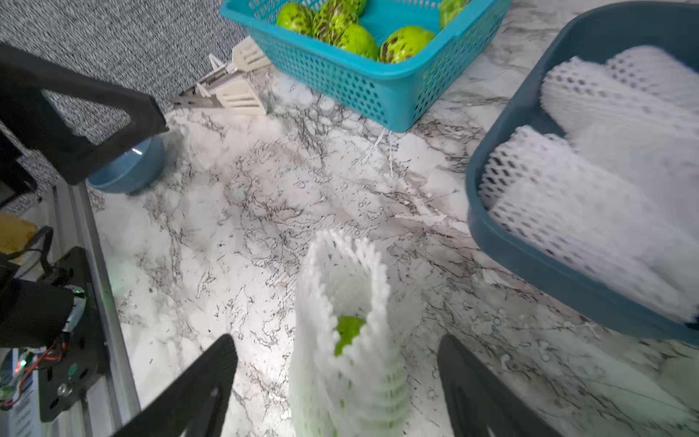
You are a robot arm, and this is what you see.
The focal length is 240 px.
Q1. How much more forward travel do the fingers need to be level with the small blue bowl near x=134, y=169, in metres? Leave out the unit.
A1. 0.281

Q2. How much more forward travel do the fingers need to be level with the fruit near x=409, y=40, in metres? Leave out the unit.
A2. 0.244

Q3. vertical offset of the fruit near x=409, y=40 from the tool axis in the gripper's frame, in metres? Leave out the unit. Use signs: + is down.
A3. -0.124

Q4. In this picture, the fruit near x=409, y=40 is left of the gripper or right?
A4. right

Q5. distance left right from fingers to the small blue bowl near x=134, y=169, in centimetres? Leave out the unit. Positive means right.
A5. -30.5

